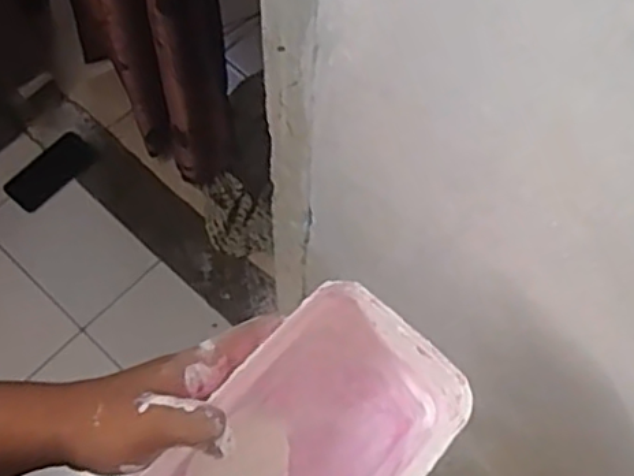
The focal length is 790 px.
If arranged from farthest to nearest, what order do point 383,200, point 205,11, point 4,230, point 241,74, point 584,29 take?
point 241,74 → point 4,230 → point 205,11 → point 383,200 → point 584,29

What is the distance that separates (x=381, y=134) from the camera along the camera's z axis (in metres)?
0.521

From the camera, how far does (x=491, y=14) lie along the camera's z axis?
0.359 metres

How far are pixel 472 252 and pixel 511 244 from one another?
0.179 ft

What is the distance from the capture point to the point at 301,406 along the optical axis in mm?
484

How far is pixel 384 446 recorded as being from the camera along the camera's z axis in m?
0.480

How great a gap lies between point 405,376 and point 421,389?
13 mm

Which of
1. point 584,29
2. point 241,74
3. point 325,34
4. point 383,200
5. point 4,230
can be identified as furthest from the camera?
point 241,74

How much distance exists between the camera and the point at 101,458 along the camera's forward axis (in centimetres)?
39.3

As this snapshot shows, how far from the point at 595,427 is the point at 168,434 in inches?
13.96

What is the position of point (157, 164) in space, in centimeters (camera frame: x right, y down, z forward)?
(-30.9, -14.2, 153.8)

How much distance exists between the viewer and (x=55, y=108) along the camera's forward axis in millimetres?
1572

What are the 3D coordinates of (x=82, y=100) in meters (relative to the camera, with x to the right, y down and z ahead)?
(-0.490, -0.287, 1.660)

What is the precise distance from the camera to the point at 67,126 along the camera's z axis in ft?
5.119

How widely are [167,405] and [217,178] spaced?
115.4cm

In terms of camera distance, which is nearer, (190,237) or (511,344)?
(511,344)

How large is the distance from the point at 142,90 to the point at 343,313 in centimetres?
91.6

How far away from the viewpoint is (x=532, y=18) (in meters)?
0.343

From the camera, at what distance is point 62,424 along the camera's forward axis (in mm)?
399

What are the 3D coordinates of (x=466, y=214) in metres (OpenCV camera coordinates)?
(0.099, -0.016, 0.516)

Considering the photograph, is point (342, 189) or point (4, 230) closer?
point (342, 189)

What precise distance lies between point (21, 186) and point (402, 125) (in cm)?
119.8

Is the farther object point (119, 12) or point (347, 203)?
point (119, 12)
